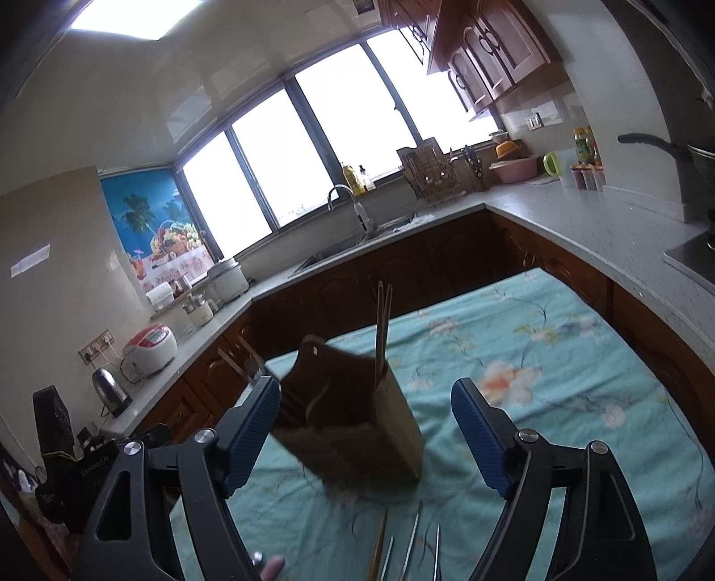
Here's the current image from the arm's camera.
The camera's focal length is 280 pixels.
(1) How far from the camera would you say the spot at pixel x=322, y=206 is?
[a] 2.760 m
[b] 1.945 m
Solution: b
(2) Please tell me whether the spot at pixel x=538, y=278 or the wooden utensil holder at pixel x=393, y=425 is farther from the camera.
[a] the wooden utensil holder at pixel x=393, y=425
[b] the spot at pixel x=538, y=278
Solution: b
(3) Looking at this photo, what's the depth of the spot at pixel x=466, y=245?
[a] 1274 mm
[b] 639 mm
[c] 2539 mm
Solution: a
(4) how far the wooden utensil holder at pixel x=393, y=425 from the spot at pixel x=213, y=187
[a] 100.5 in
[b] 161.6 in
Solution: a
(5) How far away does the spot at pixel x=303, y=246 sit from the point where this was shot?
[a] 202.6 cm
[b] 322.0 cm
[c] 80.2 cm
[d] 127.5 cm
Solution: a
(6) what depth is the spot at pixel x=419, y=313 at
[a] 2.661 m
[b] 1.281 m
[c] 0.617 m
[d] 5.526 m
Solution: c
